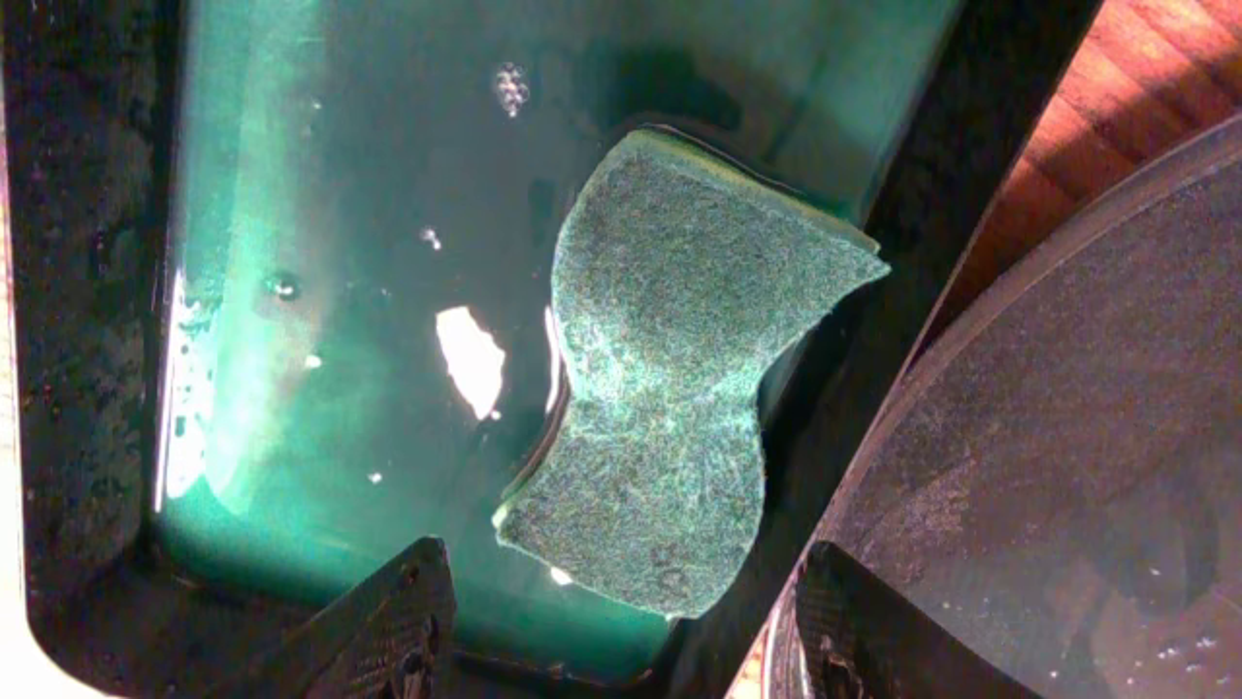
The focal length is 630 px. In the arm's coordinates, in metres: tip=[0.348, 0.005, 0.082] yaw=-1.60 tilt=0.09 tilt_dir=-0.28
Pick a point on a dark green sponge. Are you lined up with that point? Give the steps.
Dark green sponge: pixel (678, 369)
Going straight down, the gripper lands at: (617, 392)
Error right in the image ≈ 0.015 m
Error up in the image ≈ 0.006 m
Image right, in the arm's axes = (cos(yaw), sin(yaw)) = (cos(-1.60), sin(-1.60)) = (-0.029, -1.000)
Image up, in the arm's axes = (-sin(yaw), cos(yaw)) = (1.000, -0.029)
Move = error right × image right + error up × image up = 0.015 × (-0.029, -1.000) + 0.006 × (1.000, -0.029) = (0.006, -0.015) m
Goal = tip + move = (0.348, 0.005) + (0.006, -0.015) = (0.354, -0.010) m
Distance to move = √(0.006² + (-0.015)²) = 0.016 m
Lined up (within 0.02 m)? 0.016 < 0.02, so yes
